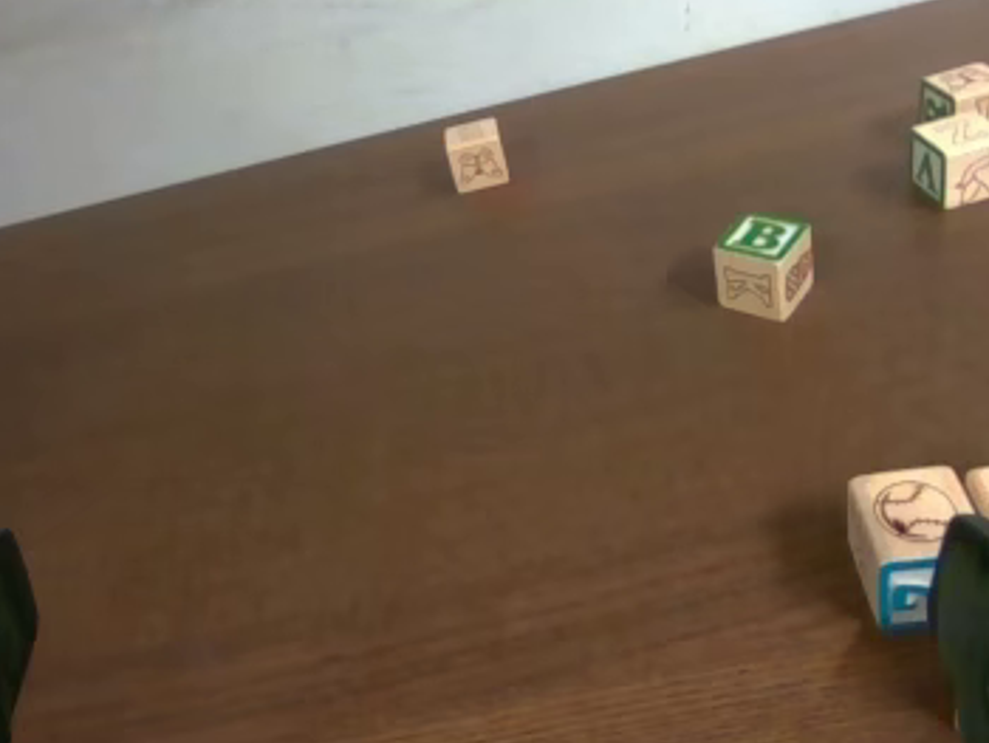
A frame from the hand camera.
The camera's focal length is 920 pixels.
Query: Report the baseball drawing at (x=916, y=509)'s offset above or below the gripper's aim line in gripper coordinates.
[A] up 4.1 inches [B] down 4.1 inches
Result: B
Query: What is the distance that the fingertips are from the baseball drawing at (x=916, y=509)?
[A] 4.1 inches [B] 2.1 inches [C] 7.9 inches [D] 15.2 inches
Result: C
